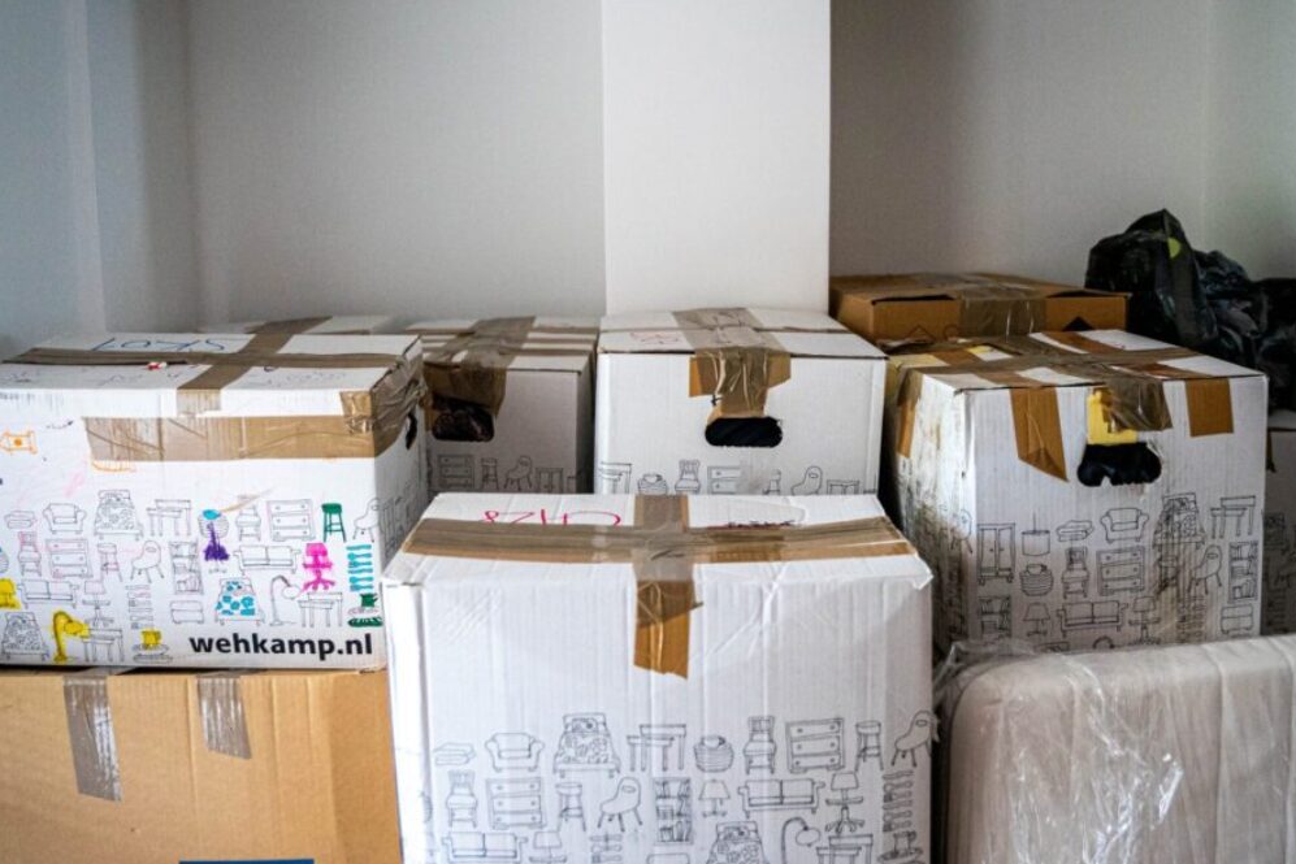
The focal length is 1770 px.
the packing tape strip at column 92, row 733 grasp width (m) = 0.053
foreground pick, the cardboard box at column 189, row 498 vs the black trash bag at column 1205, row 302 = cardboard box
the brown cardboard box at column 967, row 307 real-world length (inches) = 16.6
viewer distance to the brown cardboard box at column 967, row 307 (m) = 2.502
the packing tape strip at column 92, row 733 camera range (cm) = 196.9
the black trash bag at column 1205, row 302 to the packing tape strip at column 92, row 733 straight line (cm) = 162.7
